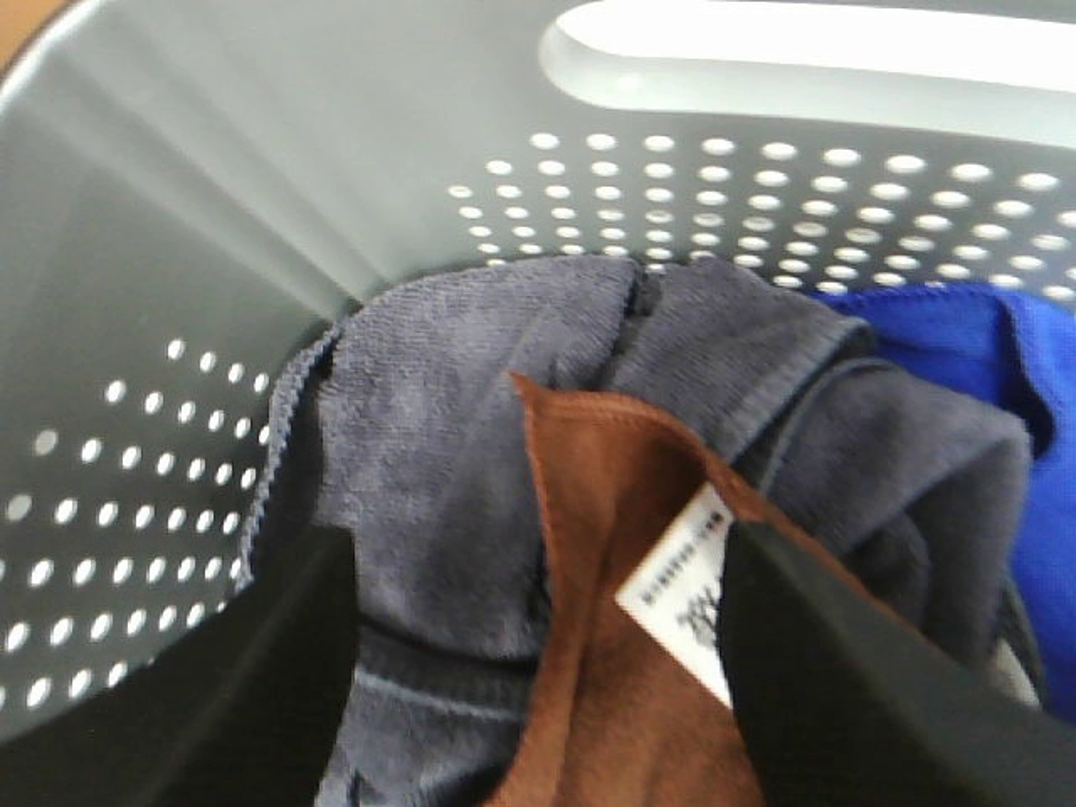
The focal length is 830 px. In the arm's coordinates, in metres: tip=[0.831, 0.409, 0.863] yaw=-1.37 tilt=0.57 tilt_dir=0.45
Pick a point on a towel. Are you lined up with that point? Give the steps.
Towel: pixel (589, 506)
Going straight down, the gripper lands at: (552, 575)
Offset right in the picture ≈ 0.006 m
Offset up in the picture ≈ 0.012 m
Picture right, in the arm's axes = (cos(yaw), sin(yaw)) = (cos(-1.37), sin(-1.37)) = (0.199, -0.980)
Picture up, in the arm's axes = (-sin(yaw), cos(yaw)) = (0.980, 0.199)
Move = offset right · picture right + offset up · picture up = 0.006 · (0.199, -0.980) + 0.012 · (0.980, 0.199) = (0.013, -0.003) m
Target = tip + move = (0.831, 0.409) + (0.013, -0.003) = (0.844, 0.406) m
Length of the move = √(0.013² + (-0.003)²) = 0.013 m
Lined up (within 0.02 m)? 0.013 < 0.02, so yes
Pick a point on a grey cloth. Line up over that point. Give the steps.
Grey cloth: pixel (439, 422)
Going straight down, the gripper lands at: (552, 575)
Offset right in the picture ≈ -0.030 m
Offset up in the picture ≈ 0.030 m
Picture right, in the arm's axes = (cos(yaw), sin(yaw)) = (cos(-1.37), sin(-1.37)) = (0.199, -0.980)
Picture up, in the arm's axes = (-sin(yaw), cos(yaw)) = (0.980, 0.199)
Move = offset right · picture right + offset up · picture up = -0.030 · (0.199, -0.980) + 0.030 · (0.980, 0.199) = (0.023, 0.035) m
Target = tip + move = (0.831, 0.409) + (0.023, 0.035) = (0.854, 0.444) m
Length of the move = √(0.023² + 0.035²) = 0.042 m
Lined up to begin with (within 0.02 m)? 0.042 ≥ 0.02, so no
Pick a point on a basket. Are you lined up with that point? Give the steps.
Basket: pixel (254, 168)
Going straight down, the gripper lands at: (552, 575)
Offset right in the picture ≈ -0.051 m
Offset up in the picture ≈ 0.070 m
Picture right, in the arm's axes = (cos(yaw), sin(yaw)) = (cos(-1.37), sin(-1.37)) = (0.199, -0.980)
Picture up, in the arm's axes = (-sin(yaw), cos(yaw)) = (0.980, 0.199)
Move = offset right · picture right + offset up · picture up = -0.051 · (0.199, -0.980) + 0.070 · (0.980, 0.199) = (0.058, 0.064) m
Target = tip + move = (0.831, 0.409) + (0.058, 0.064) = (0.889, 0.473) m
Length of the move = √(0.058² + 0.064²) = 0.086 m
Lined up (within 0.02 m)? 0.086 ≥ 0.02, so no
